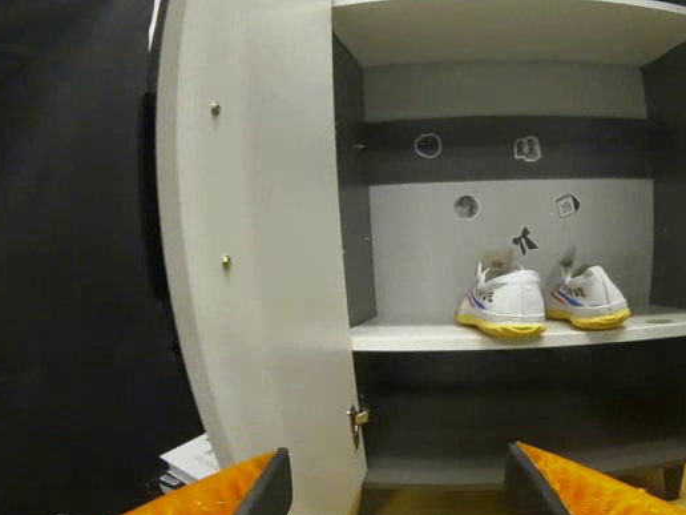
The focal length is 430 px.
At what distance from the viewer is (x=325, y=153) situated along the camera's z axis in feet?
1.304

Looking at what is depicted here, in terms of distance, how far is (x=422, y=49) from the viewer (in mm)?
569

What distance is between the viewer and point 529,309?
0.382m

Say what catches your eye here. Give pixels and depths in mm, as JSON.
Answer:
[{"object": "shelf", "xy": [383, 334], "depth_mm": 469}]

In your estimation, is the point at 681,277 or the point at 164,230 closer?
the point at 164,230

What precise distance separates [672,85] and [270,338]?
2.149 ft

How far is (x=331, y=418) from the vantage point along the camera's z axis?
14.84 inches

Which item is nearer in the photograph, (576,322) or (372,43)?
(576,322)

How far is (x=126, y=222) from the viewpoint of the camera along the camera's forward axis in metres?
0.848

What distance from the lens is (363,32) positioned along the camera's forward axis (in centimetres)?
49.6

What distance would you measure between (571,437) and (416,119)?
0.595m

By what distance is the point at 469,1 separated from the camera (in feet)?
1.273

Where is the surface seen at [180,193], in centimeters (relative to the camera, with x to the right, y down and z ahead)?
(-8.0, -3.5, 19.4)

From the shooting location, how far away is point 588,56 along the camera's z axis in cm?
52.4

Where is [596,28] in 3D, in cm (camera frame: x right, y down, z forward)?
(31.7, -35.3, 41.0)

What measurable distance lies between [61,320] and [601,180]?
3.407 feet

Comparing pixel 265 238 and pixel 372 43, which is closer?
pixel 265 238

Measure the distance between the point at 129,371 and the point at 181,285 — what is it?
2.589 feet
